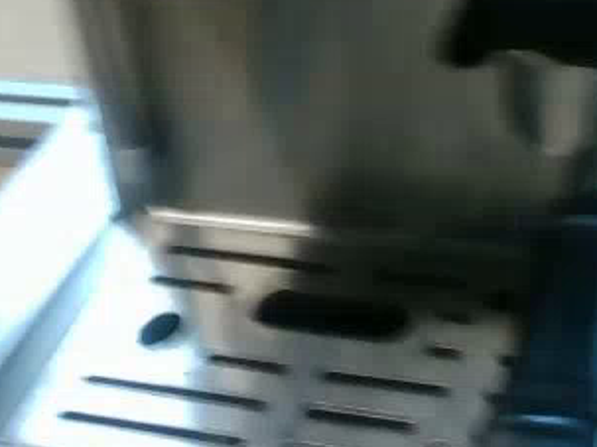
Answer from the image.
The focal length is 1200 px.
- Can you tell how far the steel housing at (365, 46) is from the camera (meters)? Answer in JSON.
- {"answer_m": 0.383}
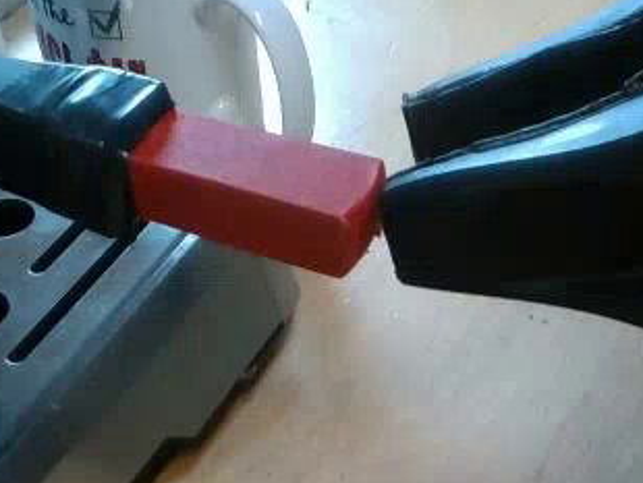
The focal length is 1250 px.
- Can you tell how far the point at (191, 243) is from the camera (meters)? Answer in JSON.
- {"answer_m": 0.385}
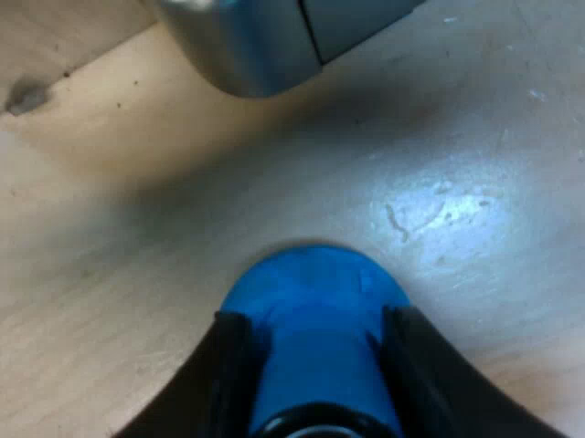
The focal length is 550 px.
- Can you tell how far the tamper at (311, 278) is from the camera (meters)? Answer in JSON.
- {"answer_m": 0.123}
